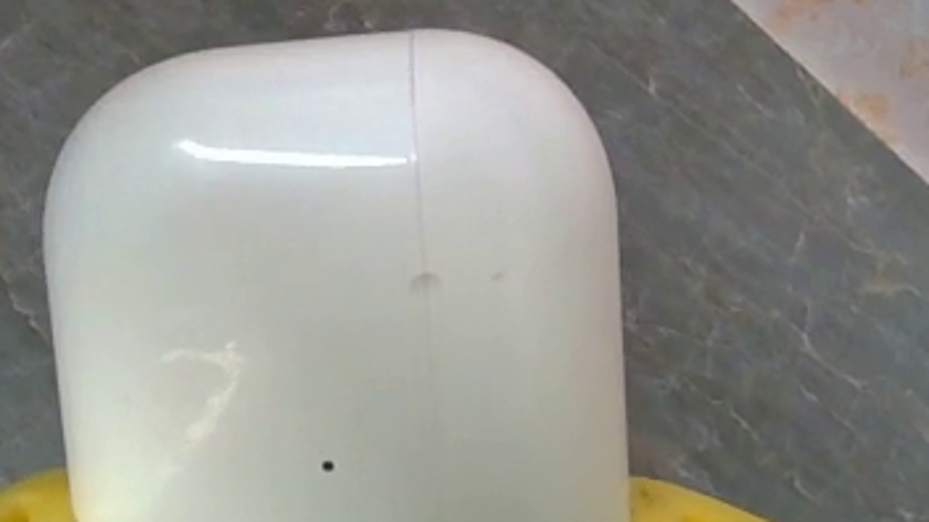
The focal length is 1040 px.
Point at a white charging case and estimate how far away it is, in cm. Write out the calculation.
Pixel: (339, 304)
Edge pixels: (63, 430), (622, 397)
Apparent size = √((622 - 63)² + (430 - 397)²) = 560 px
Physical size ≈ 4.2 cm
Distance = focal length × physical size / apparent size = 1040 × 4.2 / 560 = 7.8 cm
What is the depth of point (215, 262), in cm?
7.3
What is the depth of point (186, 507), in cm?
7.5
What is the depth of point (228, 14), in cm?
46.4
